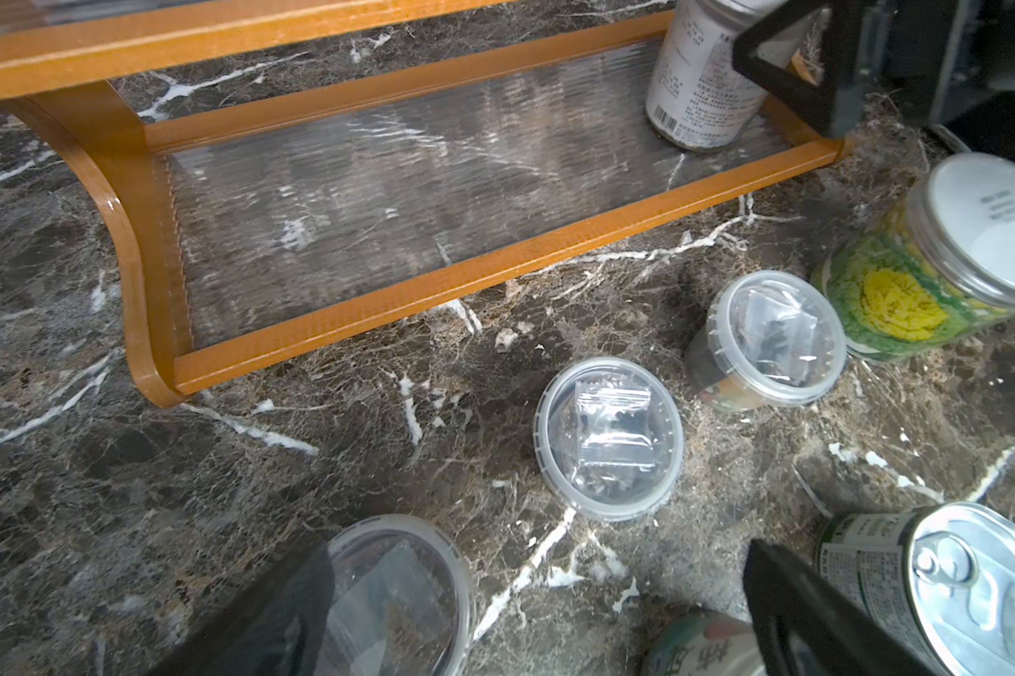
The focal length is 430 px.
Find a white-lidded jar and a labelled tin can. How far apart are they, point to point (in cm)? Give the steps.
White-lidded jar: at (765, 354), depth ≈ 22.5 cm
Labelled tin can: at (701, 674), depth ≈ 17.0 cm
Gap across the image ≈ 12.7 cm
Depth gap = 22.5 - 17.0 = 5.5 cm
Total distance = √(gap across the image² + depth gap²) = √(12.7² + 5.5²) = 13.8 cm
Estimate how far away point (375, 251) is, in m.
0.295
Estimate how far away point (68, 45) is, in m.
0.135
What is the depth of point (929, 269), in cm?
22.9
